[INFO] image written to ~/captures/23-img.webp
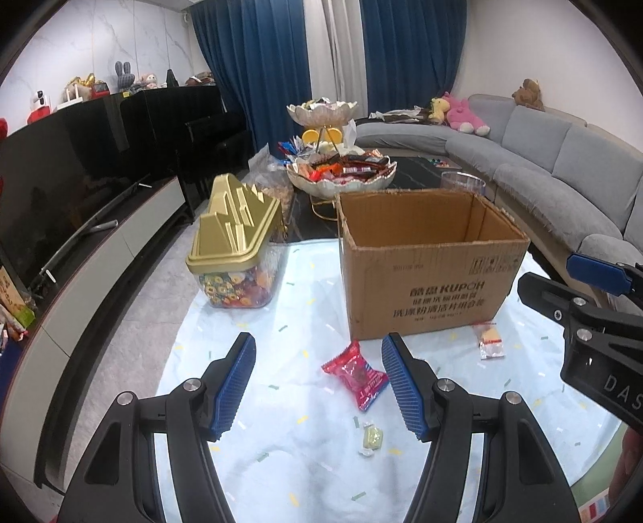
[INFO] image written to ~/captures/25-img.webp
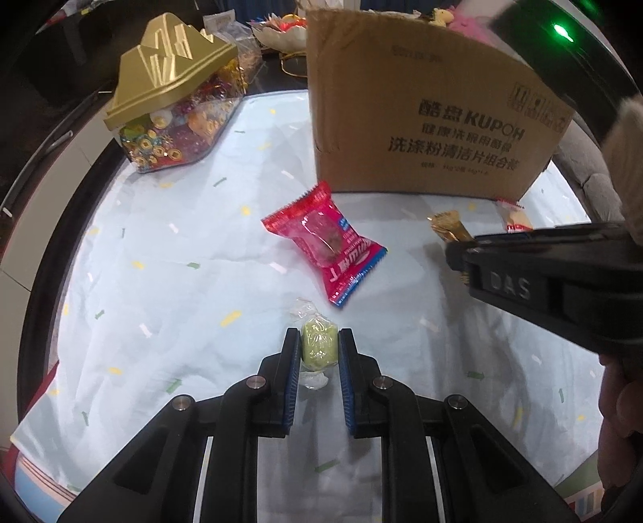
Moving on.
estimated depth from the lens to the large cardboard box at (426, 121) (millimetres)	134
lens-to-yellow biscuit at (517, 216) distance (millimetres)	187
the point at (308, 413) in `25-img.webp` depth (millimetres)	129
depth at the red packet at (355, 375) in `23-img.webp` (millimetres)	258
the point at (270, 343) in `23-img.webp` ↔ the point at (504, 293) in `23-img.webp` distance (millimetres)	336
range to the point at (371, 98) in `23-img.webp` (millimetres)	2108
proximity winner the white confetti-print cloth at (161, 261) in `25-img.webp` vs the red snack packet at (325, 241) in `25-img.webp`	red snack packet
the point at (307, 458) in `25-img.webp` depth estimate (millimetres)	116
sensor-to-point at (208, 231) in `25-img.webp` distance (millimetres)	190
